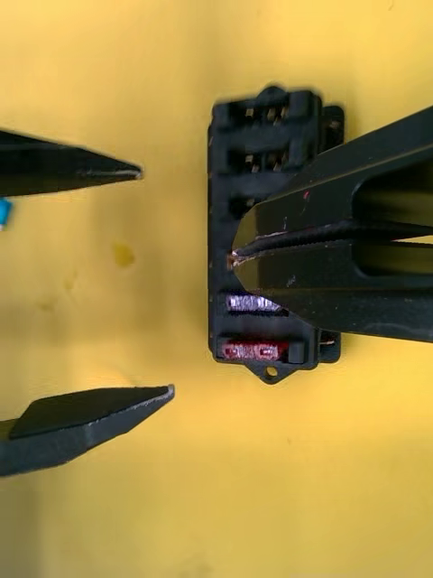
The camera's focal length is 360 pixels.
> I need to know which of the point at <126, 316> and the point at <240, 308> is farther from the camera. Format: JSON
{"value": "point at <126, 316>"}
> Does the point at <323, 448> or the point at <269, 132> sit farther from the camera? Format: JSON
{"value": "point at <323, 448>"}
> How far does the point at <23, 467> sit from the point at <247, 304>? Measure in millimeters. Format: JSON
{"value_mm": 84}
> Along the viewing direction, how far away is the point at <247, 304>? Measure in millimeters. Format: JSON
{"value_mm": 118}
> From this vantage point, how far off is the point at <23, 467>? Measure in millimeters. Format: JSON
{"value_mm": 102}
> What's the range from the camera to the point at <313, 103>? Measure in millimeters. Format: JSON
{"value_mm": 107}
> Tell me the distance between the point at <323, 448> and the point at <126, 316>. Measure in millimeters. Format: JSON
{"value_mm": 99}
